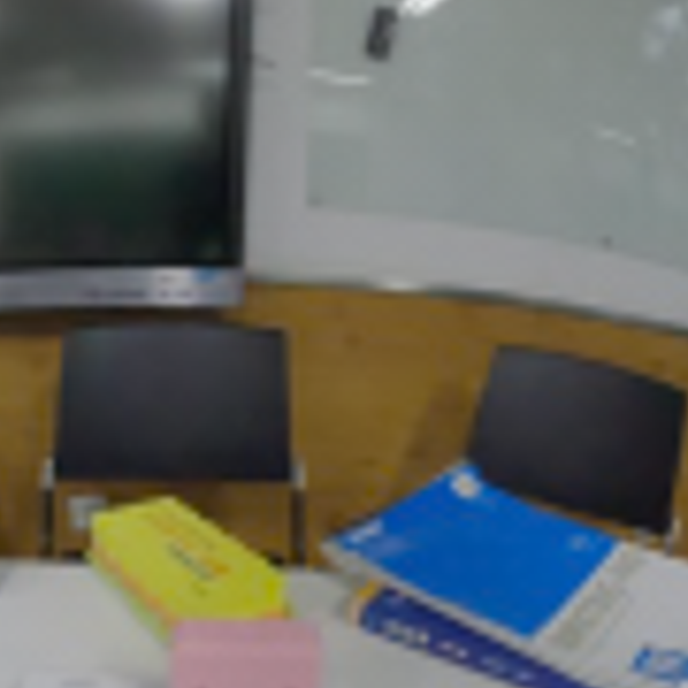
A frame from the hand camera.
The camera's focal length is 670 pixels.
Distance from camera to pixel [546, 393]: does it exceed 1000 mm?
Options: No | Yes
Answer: Yes
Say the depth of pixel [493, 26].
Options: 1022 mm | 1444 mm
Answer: 1444 mm
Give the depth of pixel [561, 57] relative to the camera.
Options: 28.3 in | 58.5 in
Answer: 58.5 in
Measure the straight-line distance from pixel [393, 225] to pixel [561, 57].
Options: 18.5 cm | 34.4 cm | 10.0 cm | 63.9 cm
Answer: 63.9 cm
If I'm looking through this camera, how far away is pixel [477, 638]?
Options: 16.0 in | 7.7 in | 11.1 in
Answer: 16.0 in
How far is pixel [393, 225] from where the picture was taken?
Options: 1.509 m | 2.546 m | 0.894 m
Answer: 1.509 m
